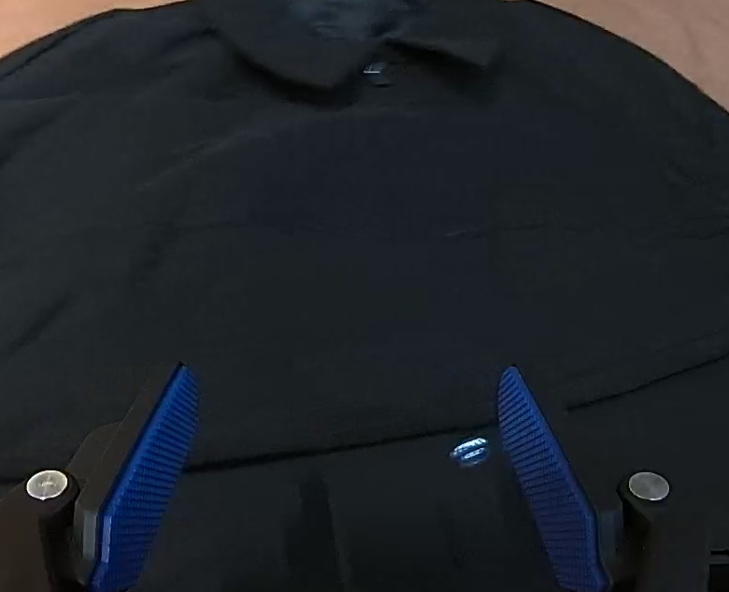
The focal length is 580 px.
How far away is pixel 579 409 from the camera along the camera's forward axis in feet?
0.760

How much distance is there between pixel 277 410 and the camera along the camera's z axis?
0.196 meters

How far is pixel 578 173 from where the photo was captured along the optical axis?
274 mm

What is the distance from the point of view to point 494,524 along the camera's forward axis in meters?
0.206

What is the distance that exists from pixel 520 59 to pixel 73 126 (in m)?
0.248

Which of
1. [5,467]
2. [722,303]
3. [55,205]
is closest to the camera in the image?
[5,467]

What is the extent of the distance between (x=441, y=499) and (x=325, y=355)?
0.231 feet

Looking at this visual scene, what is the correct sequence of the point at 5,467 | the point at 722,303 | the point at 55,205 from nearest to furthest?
the point at 5,467 < the point at 55,205 < the point at 722,303

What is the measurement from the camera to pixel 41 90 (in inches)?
9.35

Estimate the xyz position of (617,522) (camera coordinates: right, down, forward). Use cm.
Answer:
(3.5, 3.2, 7.0)

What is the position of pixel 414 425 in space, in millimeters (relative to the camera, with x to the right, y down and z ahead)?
(18, 48, 208)

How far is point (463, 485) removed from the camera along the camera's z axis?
8.30 inches

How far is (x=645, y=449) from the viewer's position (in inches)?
8.95

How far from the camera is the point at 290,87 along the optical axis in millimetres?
268

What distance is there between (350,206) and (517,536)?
14.9 centimetres

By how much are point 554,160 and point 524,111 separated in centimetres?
3.4

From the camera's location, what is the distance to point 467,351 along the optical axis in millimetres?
219

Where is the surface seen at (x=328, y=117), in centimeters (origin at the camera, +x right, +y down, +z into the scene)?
(-1.6, -8.1, 25.4)

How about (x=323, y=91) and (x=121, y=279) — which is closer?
(x=121, y=279)

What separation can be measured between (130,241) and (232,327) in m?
0.052

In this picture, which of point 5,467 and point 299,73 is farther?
point 299,73

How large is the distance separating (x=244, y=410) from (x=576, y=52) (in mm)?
292

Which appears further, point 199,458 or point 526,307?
point 526,307
